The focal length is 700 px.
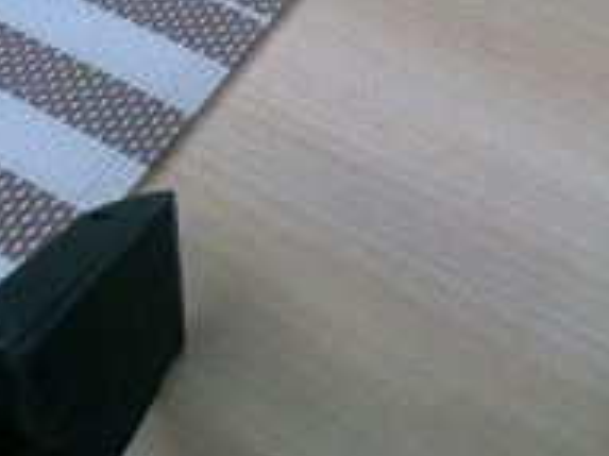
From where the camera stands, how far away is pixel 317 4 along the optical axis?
130mm

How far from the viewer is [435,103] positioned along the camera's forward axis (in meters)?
0.120

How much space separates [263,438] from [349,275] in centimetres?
2.7

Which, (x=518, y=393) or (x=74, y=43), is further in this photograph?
(x=74, y=43)

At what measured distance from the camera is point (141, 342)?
79 mm

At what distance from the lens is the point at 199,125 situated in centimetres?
12.3

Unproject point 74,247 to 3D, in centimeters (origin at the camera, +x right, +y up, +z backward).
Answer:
(-2.3, -0.2, -7.4)

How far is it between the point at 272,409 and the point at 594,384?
0.047 meters

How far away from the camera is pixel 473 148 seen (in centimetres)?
11.5

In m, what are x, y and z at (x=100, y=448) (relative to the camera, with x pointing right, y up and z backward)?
(-0.020, -0.021, -0.073)

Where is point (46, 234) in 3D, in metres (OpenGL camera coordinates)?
(-0.041, -0.001, -0.117)

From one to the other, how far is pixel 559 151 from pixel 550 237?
0.053ft

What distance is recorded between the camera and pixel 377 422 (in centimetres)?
10.0

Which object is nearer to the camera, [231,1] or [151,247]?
[151,247]

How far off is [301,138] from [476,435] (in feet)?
0.182

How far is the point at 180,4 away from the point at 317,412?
7.9 centimetres

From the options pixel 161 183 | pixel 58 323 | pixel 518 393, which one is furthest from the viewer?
pixel 161 183

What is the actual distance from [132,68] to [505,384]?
83 millimetres

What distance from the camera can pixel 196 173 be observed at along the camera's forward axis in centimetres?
11.9

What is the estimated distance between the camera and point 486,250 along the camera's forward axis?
10.8 cm

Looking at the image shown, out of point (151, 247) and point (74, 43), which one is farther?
point (74, 43)

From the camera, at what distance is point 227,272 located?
112mm

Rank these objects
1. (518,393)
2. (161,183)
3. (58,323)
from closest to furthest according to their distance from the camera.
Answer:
1. (58,323)
2. (518,393)
3. (161,183)
